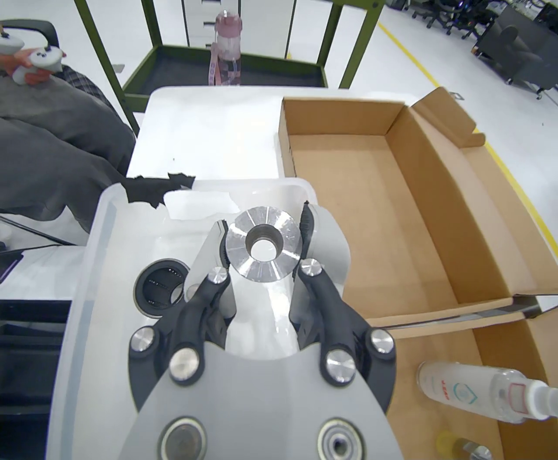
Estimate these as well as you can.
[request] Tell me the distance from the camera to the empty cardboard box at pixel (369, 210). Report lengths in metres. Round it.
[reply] 0.31 meters
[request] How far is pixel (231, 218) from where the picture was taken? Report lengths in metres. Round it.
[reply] 0.25 meters
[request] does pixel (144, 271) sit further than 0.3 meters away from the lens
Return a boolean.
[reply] false
